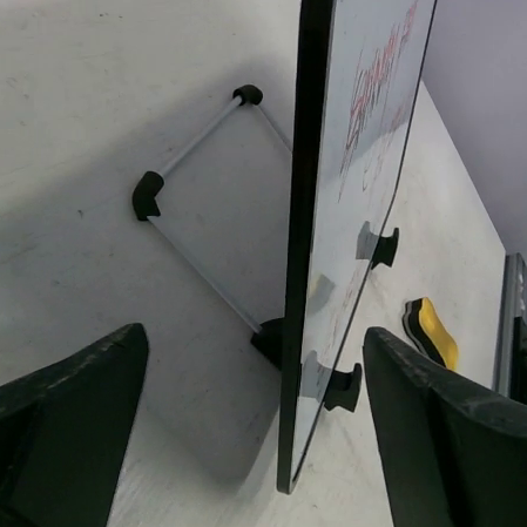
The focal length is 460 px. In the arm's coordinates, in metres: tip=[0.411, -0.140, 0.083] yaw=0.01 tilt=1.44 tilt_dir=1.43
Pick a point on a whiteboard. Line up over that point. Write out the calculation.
Whiteboard: pixel (350, 80)
Where the gripper would land: (252, 335)
Offset right in the picture ≈ -0.031 m, ignoring height (the point only appears right of the landing spot because of the viewpoint)
Offset up in the picture ≈ 0.041 m
Picture right, in the arm's axes = (cos(yaw), sin(yaw)) = (cos(0.01), sin(0.01)) = (1.000, 0.010)
Picture up, in the arm's axes = (-sin(yaw), cos(yaw)) = (-0.010, 1.000)
Move = offset right × picture right + offset up × picture up = -0.031 × (1.000, 0.010) + 0.041 × (-0.010, 1.000) = (-0.031, 0.041) m
Goal = tip + move = (0.411, -0.140) + (-0.031, 0.041) = (0.380, -0.099) m
Distance to move = √((-0.031)² + 0.041²) = 0.051 m
Lined up before moving (within 0.02 m)? 0.051 ≥ 0.02, so no
